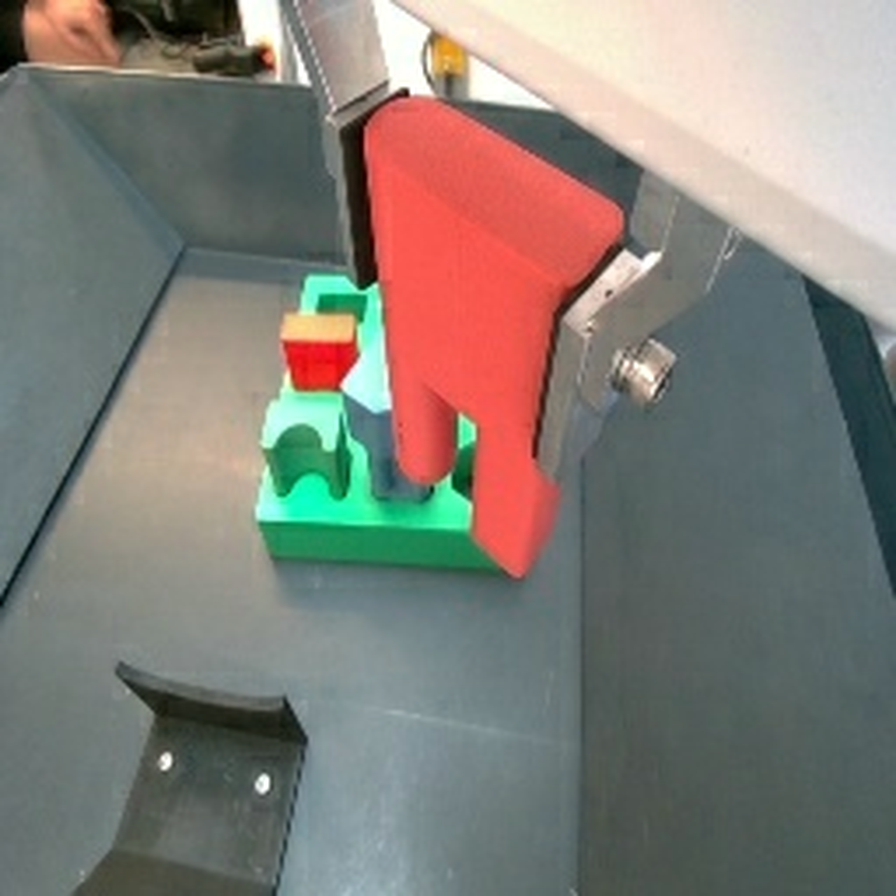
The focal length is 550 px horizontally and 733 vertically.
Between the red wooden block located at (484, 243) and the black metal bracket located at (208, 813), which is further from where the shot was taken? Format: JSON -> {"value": "black metal bracket"}
